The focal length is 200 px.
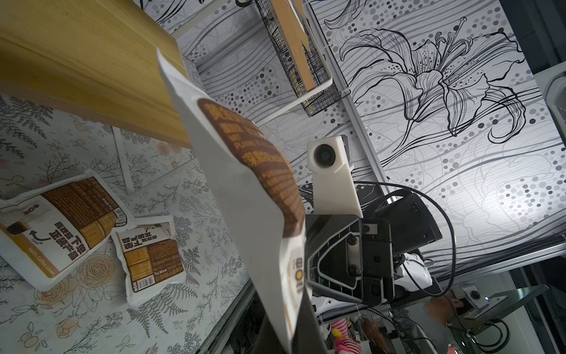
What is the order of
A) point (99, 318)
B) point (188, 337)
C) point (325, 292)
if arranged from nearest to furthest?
point (325, 292) < point (99, 318) < point (188, 337)

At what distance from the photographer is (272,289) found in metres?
0.056

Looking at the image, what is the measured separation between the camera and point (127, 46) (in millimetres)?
227

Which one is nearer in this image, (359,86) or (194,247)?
(194,247)

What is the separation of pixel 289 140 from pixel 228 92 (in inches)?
12.05

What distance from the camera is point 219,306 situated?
1.341ft

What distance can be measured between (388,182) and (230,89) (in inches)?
26.74

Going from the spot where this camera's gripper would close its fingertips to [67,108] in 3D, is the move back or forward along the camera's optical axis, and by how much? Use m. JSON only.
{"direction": "forward", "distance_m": 0.057}

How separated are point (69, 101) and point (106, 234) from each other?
18.1cm

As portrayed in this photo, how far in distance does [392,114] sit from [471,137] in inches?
9.76

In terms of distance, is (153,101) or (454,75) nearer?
(153,101)

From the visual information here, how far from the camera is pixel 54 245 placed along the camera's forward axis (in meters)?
0.213

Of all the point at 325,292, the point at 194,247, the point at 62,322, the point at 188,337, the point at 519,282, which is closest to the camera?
the point at 325,292

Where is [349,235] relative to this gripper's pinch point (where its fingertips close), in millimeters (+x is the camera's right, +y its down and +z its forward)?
(54, -4, 76)

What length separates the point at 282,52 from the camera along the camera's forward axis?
2.160 feet

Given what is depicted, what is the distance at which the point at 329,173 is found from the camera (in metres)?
0.195

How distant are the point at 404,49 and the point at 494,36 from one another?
0.244 meters

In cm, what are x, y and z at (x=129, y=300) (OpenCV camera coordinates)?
(-20.2, 14.8, 25.6)

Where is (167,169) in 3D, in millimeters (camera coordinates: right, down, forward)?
(-255, -18, 427)

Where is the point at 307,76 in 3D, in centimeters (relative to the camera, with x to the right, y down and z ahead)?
(2.5, -11.1, 23.2)

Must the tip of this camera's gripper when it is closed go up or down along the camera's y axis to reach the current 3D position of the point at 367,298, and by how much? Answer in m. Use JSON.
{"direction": "down", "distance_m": 0.044}

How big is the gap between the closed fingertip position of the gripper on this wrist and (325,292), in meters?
0.067

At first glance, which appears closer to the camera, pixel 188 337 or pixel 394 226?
pixel 394 226

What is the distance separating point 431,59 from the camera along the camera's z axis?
2.095ft

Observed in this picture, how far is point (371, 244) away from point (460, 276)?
2.311 feet

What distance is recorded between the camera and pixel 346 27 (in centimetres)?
68.4

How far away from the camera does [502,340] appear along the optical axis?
0.454m
